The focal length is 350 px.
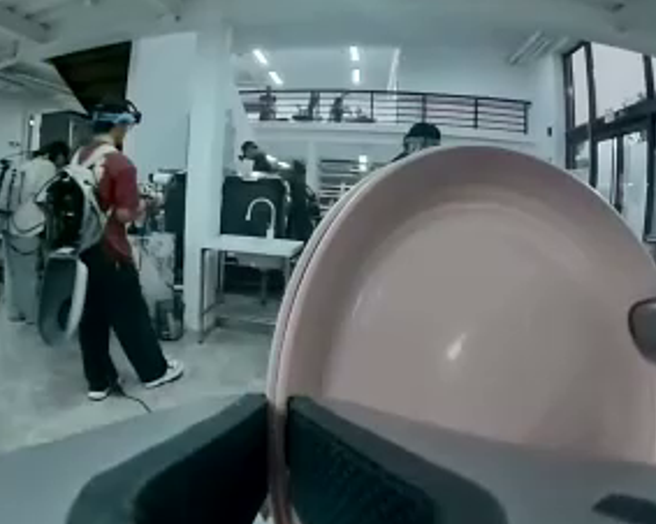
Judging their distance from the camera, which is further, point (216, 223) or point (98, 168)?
point (216, 223)

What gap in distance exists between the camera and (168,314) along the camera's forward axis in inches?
97.76

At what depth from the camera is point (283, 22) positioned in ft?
7.989

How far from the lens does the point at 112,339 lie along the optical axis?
228.1 cm

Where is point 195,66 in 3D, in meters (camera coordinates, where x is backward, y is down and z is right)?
(-2.389, -1.566, -1.024)

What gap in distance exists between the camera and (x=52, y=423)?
130.2 centimetres

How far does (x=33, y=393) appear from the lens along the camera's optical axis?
145.8 centimetres

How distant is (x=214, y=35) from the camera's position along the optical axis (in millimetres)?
2347

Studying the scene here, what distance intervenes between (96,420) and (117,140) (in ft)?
4.642

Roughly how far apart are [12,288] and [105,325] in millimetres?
1429

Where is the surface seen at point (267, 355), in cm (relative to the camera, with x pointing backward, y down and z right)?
(-243.2, 67.4, -41.7)

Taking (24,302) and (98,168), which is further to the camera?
(24,302)

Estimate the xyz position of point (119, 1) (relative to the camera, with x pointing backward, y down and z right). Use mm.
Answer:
(-2210, -2276, -1760)

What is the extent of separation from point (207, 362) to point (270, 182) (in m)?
1.589

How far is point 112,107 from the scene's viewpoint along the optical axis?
4.627ft

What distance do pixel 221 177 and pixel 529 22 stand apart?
2.750 metres

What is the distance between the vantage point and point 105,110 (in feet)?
4.575

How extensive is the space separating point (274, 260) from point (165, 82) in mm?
1954

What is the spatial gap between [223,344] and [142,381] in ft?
2.557

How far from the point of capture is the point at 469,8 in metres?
2.186
